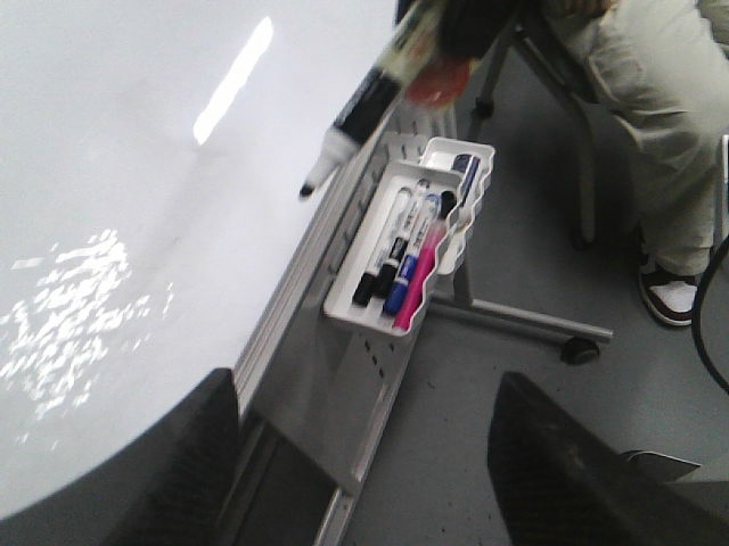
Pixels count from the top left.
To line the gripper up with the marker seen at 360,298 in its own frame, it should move 1 millimeter to the right and 156 millimeters down.
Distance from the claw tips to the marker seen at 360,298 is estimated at 413 millimeters.
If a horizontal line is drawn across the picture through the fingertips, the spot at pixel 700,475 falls below it.
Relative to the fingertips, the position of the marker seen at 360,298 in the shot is higher.
